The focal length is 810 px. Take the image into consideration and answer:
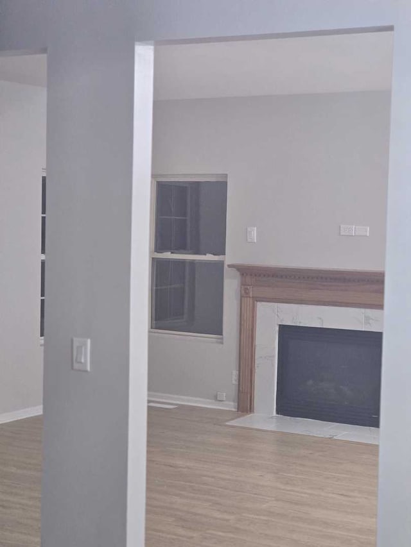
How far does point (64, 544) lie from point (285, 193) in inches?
187

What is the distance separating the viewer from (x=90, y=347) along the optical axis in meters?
2.91

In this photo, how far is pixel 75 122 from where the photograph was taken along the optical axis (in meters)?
2.90

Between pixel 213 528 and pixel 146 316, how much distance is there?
6.31 feet

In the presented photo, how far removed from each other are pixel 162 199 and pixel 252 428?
8.28 feet

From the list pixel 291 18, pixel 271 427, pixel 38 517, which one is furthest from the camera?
pixel 271 427

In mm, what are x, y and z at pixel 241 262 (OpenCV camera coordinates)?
(326, -100, 7461)

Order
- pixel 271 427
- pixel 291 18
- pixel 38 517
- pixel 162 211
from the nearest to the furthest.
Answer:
pixel 291 18, pixel 38 517, pixel 271 427, pixel 162 211

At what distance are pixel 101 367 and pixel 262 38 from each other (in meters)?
1.26

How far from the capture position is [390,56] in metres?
5.55

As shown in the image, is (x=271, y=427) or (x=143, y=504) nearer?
(x=143, y=504)

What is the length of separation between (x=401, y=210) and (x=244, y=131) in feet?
16.8

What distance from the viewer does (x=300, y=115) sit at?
23.5 ft

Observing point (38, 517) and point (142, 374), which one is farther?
point (38, 517)

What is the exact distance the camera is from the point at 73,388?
295cm

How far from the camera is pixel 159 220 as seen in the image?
8094mm

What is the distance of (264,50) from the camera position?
5500 mm

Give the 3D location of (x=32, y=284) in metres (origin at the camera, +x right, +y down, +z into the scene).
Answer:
(-1.53, 0.10, 7.19)

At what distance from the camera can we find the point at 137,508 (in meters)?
2.91

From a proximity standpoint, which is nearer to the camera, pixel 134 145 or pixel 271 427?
pixel 134 145

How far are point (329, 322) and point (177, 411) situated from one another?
160 cm

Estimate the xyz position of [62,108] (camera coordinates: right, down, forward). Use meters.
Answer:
(-0.51, -0.59, 2.91)

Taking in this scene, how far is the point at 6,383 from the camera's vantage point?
694cm
